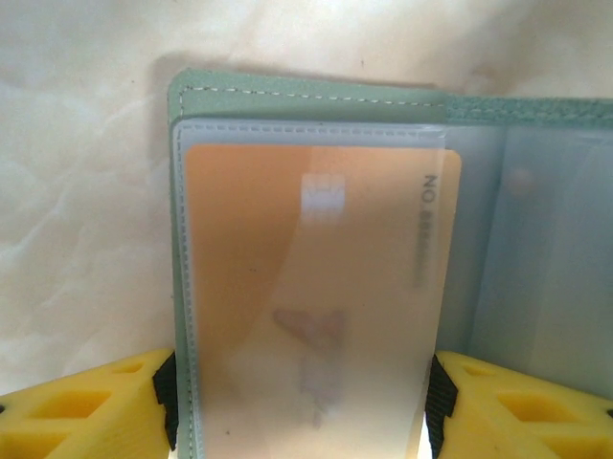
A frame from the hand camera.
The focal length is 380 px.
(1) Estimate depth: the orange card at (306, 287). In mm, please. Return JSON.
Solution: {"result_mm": 82}
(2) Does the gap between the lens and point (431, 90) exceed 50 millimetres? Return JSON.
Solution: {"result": true}
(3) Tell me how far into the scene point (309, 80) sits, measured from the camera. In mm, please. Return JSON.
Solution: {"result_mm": 81}
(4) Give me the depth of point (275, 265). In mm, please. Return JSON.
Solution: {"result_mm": 80}
